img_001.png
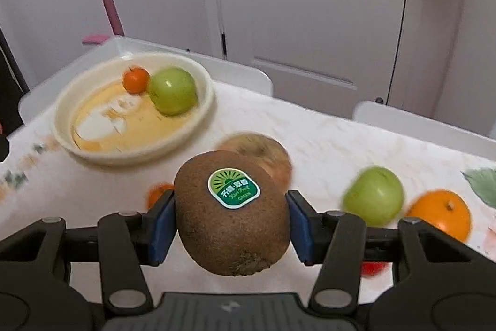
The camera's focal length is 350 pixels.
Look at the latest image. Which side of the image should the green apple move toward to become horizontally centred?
left
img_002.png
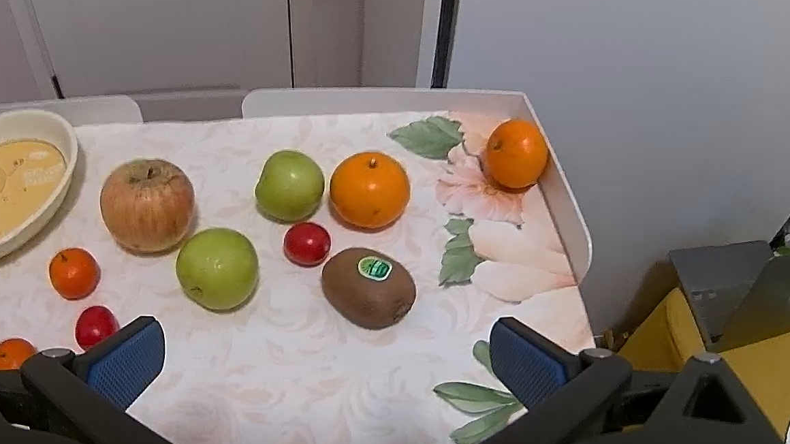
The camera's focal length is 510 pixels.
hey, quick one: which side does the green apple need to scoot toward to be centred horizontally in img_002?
right
